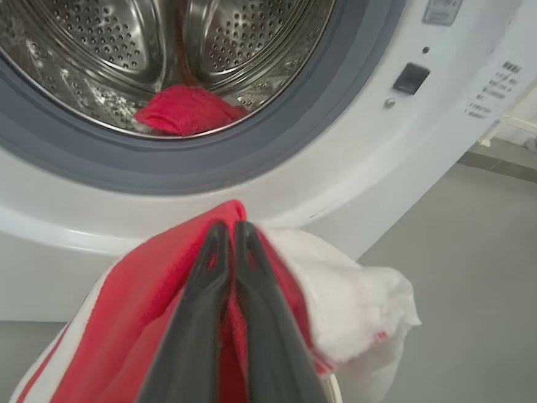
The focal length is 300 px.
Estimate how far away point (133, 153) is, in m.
0.308
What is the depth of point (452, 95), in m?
0.245
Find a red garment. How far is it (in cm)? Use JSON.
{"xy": [185, 111], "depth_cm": 32.3}
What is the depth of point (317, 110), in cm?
25.7
